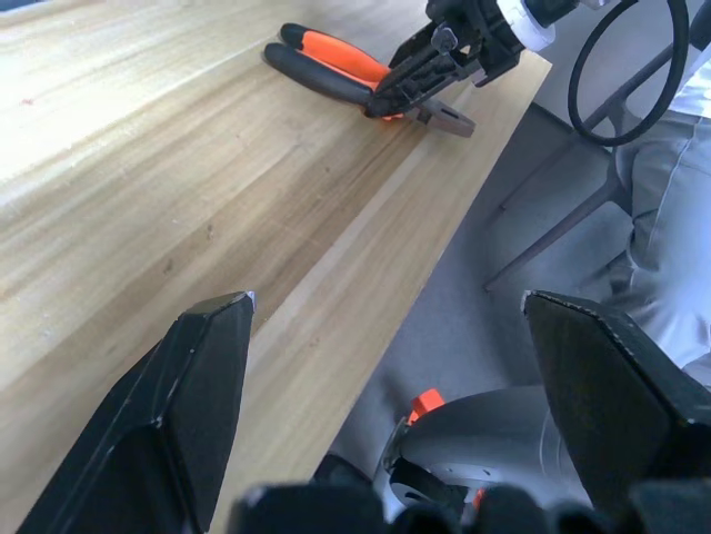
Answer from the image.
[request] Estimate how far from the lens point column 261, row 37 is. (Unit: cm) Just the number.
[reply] 32.0
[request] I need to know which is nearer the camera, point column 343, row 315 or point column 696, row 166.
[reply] point column 343, row 315
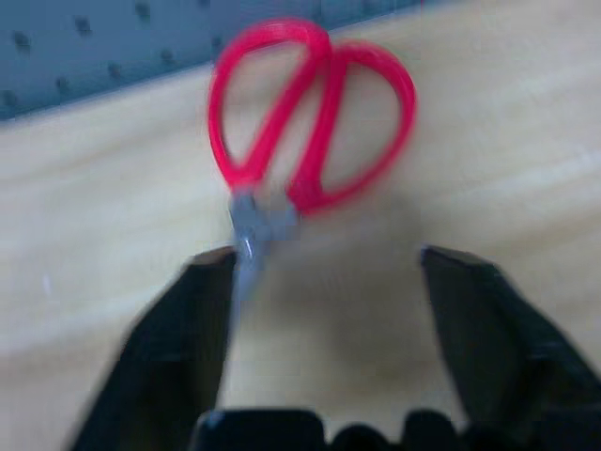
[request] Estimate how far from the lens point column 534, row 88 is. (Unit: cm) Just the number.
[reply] 17.3
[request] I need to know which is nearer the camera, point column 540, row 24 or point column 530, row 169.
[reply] point column 530, row 169
